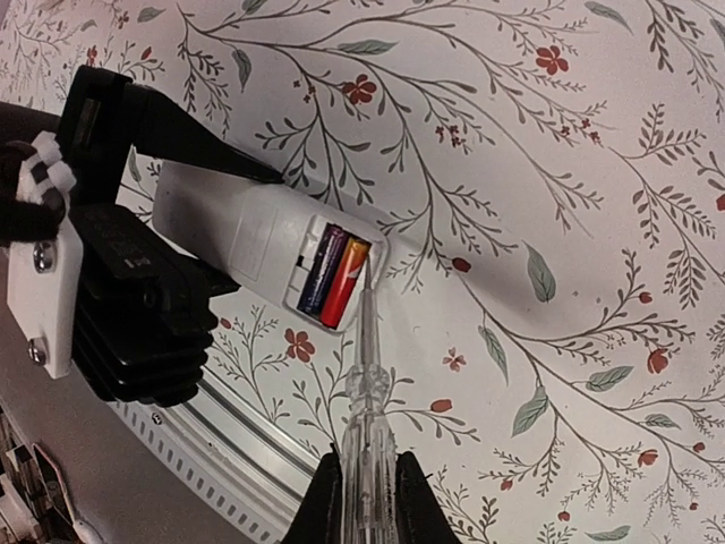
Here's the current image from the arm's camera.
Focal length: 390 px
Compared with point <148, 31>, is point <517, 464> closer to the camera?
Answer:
Yes
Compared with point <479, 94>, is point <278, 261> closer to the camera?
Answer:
No
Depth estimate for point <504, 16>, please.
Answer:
13.8 cm
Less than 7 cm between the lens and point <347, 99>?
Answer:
No
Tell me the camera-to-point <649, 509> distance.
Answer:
14.8 cm
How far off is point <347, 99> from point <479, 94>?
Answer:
6.1 cm
